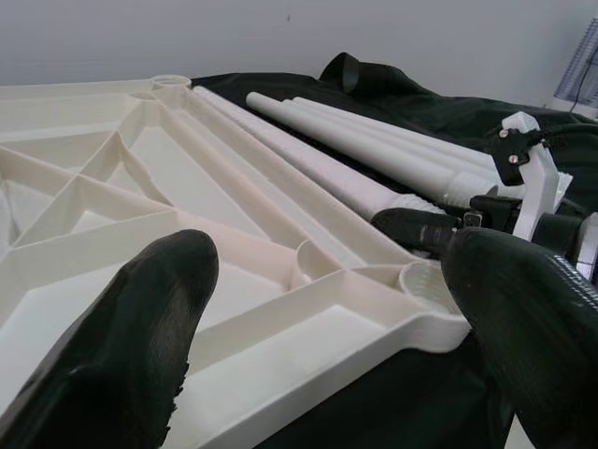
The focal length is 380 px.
What depth would a depth sensor at the camera report for the spot at pixel 50,176?
A) 290 mm
B) 92 mm
C) 135 mm
D) 198 mm
A) 290 mm
Depth of the ribbed underside @ 233,235 from the viewer?
A) 159 mm
B) 253 mm
B) 253 mm
Compute the depth of the spot at pixel 224,120 in camera coordinates.
A) 284 mm
B) 406 mm
B) 406 mm
What's the z-distance of the spot at pixel 302,297 from the camera?
A) 48 mm
B) 99 mm
C) 23 mm
D) 207 mm
D) 207 mm
Depth-wise, the spot at pixel 100,121 or the spot at pixel 303,373: which comes first?
A) the spot at pixel 100,121
B) the spot at pixel 303,373
B) the spot at pixel 303,373
How far away from the viewer does the spot at pixel 506,388 sit?
A) 17 mm
B) 28 mm
C) 76 mm
D) 46 mm
C) 76 mm
How far does the camera sit from the spot at pixel 389,326?
A) 208 mm
B) 116 mm
A) 208 mm
